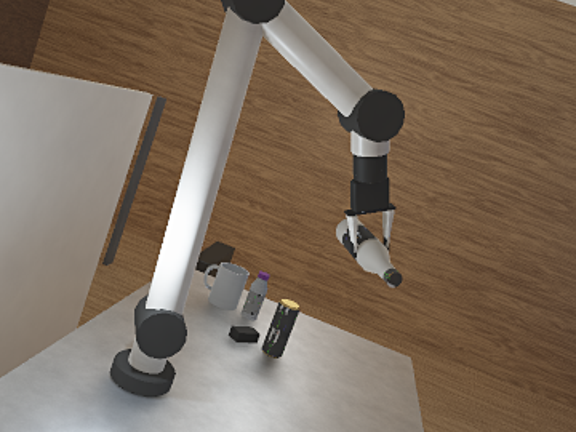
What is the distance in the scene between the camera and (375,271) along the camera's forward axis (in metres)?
1.15

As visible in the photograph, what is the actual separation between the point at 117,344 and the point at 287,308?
1.311 feet

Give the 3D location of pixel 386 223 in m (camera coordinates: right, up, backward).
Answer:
(0.188, -0.014, -1.185)

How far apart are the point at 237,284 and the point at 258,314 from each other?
0.333ft

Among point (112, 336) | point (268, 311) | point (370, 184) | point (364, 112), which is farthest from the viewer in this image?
point (268, 311)

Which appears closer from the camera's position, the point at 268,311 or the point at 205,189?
the point at 205,189

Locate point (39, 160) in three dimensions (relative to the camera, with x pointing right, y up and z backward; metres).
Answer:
(-0.554, 0.123, -1.358)

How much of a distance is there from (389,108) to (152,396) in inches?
25.80

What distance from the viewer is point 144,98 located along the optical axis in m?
1.81

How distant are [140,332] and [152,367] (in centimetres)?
8.2

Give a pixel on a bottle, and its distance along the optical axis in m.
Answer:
(370, 253), 1.161 m

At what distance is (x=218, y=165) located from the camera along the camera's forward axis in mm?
1047

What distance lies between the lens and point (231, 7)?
990 mm

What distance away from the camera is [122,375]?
109.0 centimetres

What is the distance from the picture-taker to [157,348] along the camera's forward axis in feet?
3.56

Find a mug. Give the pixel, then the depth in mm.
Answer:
[226, 285], 1652 mm

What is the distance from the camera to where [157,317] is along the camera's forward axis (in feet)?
3.51

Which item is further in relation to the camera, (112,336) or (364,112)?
(112,336)

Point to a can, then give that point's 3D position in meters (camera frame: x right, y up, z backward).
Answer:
(280, 328), at (-0.017, -0.265, -1.454)

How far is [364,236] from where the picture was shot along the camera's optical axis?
1.21m
